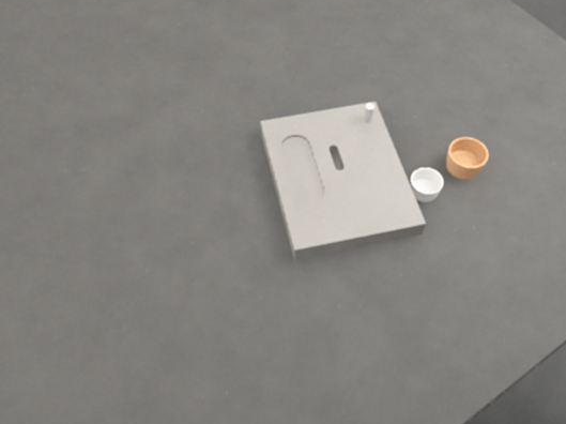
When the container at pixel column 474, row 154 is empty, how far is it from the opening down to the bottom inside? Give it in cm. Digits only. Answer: 2.3
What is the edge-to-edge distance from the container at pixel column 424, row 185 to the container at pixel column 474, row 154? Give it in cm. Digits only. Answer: 2.7
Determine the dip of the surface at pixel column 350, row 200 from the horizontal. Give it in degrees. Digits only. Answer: 0
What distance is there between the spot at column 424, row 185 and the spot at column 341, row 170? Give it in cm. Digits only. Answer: 11.8
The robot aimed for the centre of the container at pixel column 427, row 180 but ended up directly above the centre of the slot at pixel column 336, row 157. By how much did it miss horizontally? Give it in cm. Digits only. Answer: 12.6
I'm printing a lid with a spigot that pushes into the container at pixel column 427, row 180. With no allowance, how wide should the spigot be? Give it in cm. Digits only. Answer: 4.0
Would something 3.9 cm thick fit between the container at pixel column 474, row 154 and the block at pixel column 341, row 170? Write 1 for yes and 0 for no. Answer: 1
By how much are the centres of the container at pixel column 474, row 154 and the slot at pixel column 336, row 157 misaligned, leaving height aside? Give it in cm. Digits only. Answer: 18.1
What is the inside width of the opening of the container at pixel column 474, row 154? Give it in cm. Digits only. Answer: 4.9
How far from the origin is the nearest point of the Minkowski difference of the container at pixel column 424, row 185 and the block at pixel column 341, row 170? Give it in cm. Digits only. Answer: 0.5
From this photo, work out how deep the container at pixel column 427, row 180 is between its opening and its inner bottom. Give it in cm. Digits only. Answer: 2.2
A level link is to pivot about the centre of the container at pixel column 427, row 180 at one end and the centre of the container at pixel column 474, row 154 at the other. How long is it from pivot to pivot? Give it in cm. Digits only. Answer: 7.4
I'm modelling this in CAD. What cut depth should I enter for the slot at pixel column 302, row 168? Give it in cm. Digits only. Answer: 0.4
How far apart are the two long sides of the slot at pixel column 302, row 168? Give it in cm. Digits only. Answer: 4.1
